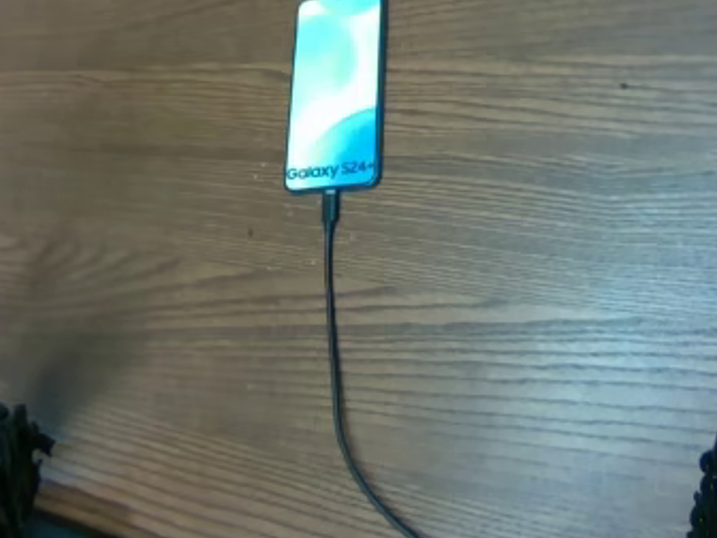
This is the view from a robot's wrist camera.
(1) I need to line up with the phone at (333, 144). How far sideways?
A: right 1.4 inches
B: left 1.4 inches
Solution: B
(2) By how much should the gripper move forward to bring its tips level with the phone at (333, 144)?
A: 15.7 inches
B: 22.8 inches
Solution: A
